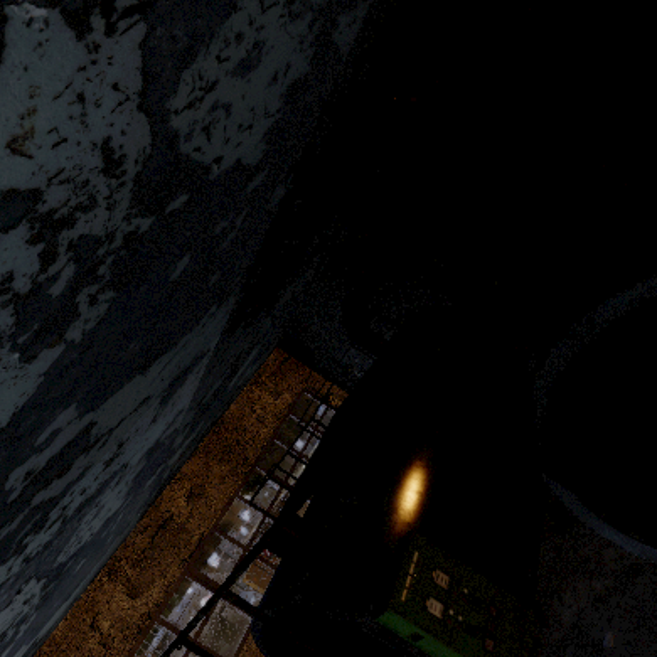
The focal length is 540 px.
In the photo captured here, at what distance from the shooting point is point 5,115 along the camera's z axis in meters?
2.38

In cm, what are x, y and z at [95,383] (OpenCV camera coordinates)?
(-225, 52, 547)

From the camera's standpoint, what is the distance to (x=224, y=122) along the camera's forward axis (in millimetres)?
4365

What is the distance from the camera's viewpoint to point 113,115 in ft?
9.94

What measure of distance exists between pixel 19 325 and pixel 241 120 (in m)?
2.40

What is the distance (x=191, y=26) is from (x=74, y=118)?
3.03 feet

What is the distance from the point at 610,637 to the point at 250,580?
25.7 m

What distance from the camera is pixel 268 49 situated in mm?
4244

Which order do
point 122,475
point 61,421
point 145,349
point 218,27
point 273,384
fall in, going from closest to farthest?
1. point 218,27
2. point 61,421
3. point 145,349
4. point 122,475
5. point 273,384

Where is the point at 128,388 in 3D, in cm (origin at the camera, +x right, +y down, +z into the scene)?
(-234, 69, 663)

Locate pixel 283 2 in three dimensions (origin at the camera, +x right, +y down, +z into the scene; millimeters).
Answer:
(-319, -2433, 3971)

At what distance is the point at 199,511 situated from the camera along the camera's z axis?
16969 millimetres

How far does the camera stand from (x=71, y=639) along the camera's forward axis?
45.3 ft

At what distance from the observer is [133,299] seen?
4996 mm

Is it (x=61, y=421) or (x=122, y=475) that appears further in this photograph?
(x=122, y=475)

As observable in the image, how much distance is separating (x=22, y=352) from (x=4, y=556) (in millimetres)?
3766

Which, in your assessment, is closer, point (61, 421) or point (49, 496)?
point (61, 421)

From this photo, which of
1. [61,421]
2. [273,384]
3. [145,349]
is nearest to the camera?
[61,421]

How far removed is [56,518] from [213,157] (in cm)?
538

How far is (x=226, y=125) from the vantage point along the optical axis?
443 centimetres

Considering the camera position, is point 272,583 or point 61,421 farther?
point 272,583

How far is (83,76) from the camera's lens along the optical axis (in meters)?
2.63

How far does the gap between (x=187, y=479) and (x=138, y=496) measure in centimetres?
465
